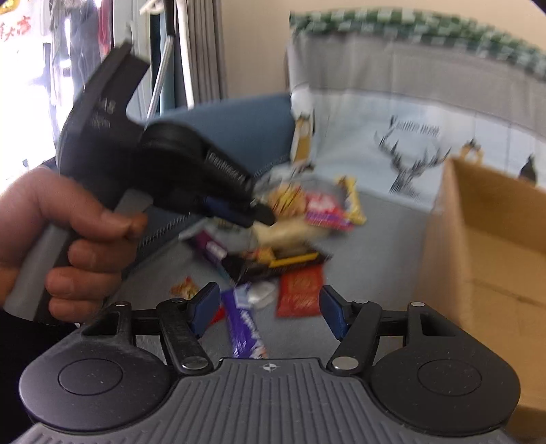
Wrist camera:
[request] How far away does the spot at pixel (111,168) sit from the point where this was shot (millimeters)?
[reply] 124 mm
[request] From the camera, how far is the spot at pixel (88,99) (millimeters)?
[reply] 96 mm
[request] Does the spot at pixel (201,148) lie farther from the camera than the spot at pixel (387,159)? Reply YES or NO.
[reply] NO
[request] please estimate depth for the spot at pixel (426,310)
Measure in millimeters.
[reply] 79 mm
[request] What is the depth value of the spot at pixel (74,216) (millimeters)?
[reply] 104 mm
[request] Please report the distance between the lens and the spot at pixel (155,290). Measure in millimeters.
[reply] 272 mm
[request] Distance, the spot at pixel (426,310) to the spot at pixel (111,168) (millimeters)?
[reply] 169 mm
